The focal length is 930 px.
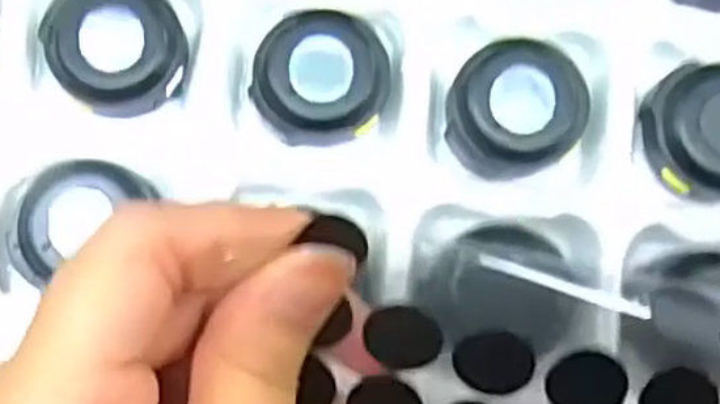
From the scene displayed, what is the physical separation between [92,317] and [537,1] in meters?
0.129

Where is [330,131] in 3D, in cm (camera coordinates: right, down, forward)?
(-0.6, -1.5, 20.1)

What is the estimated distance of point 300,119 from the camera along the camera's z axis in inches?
7.81

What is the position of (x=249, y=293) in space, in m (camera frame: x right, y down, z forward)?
(-0.018, 0.015, 0.149)

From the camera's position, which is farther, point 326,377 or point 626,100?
point 626,100

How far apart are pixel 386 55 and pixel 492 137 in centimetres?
2.9

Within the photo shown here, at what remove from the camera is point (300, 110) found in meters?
0.198

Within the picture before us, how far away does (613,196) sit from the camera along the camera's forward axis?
200 mm

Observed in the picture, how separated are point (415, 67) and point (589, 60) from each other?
3.9cm

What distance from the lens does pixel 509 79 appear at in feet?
0.655

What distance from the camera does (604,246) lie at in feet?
0.643

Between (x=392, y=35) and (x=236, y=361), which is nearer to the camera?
(x=236, y=361)

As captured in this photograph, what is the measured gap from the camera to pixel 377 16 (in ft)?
0.664

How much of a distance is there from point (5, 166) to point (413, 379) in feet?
0.327

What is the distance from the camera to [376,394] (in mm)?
167

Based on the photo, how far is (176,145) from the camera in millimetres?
203

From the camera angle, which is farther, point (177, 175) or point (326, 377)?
point (177, 175)

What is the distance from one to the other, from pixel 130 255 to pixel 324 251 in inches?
1.23

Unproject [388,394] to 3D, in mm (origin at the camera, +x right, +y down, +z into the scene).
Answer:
(5, 34, 166)

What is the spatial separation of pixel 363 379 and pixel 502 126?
0.211 ft

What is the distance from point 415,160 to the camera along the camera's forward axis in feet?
0.663
